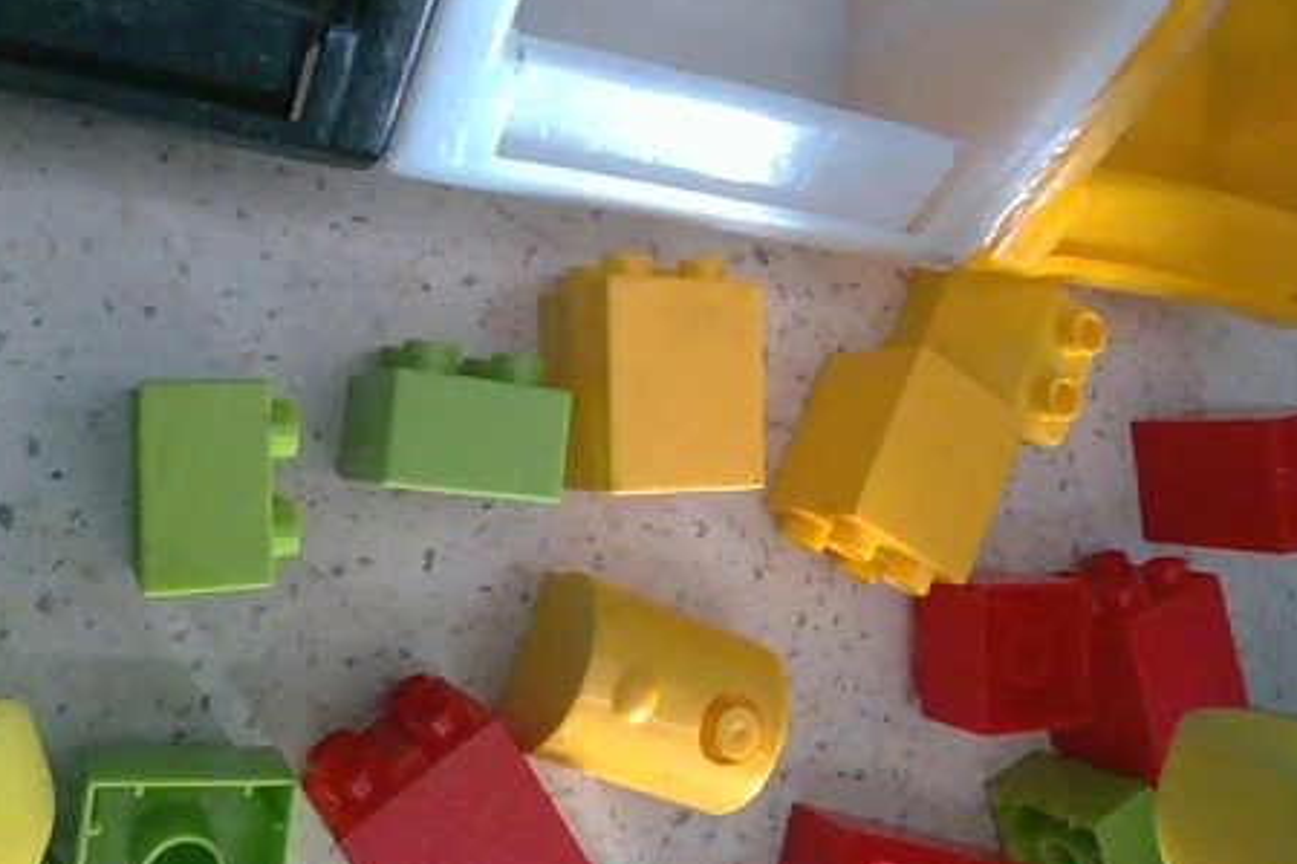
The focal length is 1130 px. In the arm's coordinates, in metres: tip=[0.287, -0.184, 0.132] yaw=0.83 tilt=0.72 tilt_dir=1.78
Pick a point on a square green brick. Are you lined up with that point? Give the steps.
Square green brick: pixel (183, 842)
Where the gripper would land if lowered vertically: (297, 596)
Gap right in the image ≈ -0.021 m
Gap up in the image ≈ -0.035 m
Image right, in the arm's axes = (cos(yaw), sin(yaw)) = (cos(0.83), sin(0.83)) = (0.675, 0.738)
Image up, in the arm's axes = (-sin(yaw), cos(yaw)) = (-0.738, 0.675)
Move = gap right * image right + gap up * image up = -0.021 * (0.675, 0.738) + (-0.035) * (-0.738, 0.675) = (0.012, -0.039) m
Target = tip + move = (0.287, -0.184) + (0.012, -0.039) = (0.299, -0.223) m
Distance to move = sqrt(0.012^2 + (-0.039)^2) = 0.041 m
Lined up (within 0.02 m)? 0.041 >= 0.02, so no
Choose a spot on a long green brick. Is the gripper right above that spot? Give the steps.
Long green brick: pixel (440, 423)
Where the gripper would land if lowered vertically: (297, 596)
Gap right in the image ≈ 0.016 m
Gap up in the image ≈ 0.030 m
Image right, in the arm's axes = (cos(yaw), sin(yaw)) = (cos(0.83), sin(0.83)) = (0.675, 0.738)
Image up, in the arm's axes = (-sin(yaw), cos(yaw)) = (-0.738, 0.675)
Move = gap right * image right + gap up * image up = 0.016 * (0.675, 0.738) + 0.030 * (-0.738, 0.675) = (-0.011, 0.032) m
Target = tip + move = (0.287, -0.184) + (-0.011, 0.032) = (0.276, -0.152) m
Distance to move = sqrt((-0.011)^2 + 0.032^2) = 0.034 m
Lined up (within 0.02 m)? 0.034 >= 0.02, so no
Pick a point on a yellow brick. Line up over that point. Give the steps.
Yellow brick: pixel (631, 692)
Where the gripper would land if lowered vertically: (297, 596)
Gap right in the image ≈ 0.051 m
Gap up in the image ≈ -0.016 m
Image right, in the arm's axes = (cos(yaw), sin(yaw)) = (cos(0.83), sin(0.83)) = (0.675, 0.738)
Image up, in the arm's axes = (-sin(yaw), cos(yaw)) = (-0.738, 0.675)
Move = gap right * image right + gap up * image up = 0.051 * (0.675, 0.738) + (-0.016) * (-0.738, 0.675) = (0.046, 0.027) m
Target = tip + move = (0.287, -0.184) + (0.046, 0.027) = (0.333, -0.157) m
Distance to move = sqrt(0.046^2 + 0.027^2) = 0.053 m
Lined up before the move (within 0.02 m)? 0.053 >= 0.02, so no
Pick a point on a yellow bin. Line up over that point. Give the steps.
Yellow bin: pixel (1260, 171)
Where the gripper would land if lowered vertically: (297, 596)
Gap right in the image ≈ 0.243 m
Gap up in the image ≈ 0.100 m
Image right, in the arm's axes = (cos(yaw), sin(yaw)) = (cos(0.83), sin(0.83)) = (0.675, 0.738)
Image up, in the arm's axes = (-sin(yaw), cos(yaw)) = (-0.738, 0.675)
Move = gap right * image right + gap up * image up = 0.243 * (0.675, 0.738) + 0.100 * (-0.738, 0.675) = (0.090, 0.247) m
Target = tip + move = (0.287, -0.184) + (0.090, 0.247) = (0.377, 0.063) m
Distance to move = sqrt(0.090^2 + 0.247^2) = 0.263 m
Lined up before the move (within 0.02 m)? 0.263 >= 0.02, so no
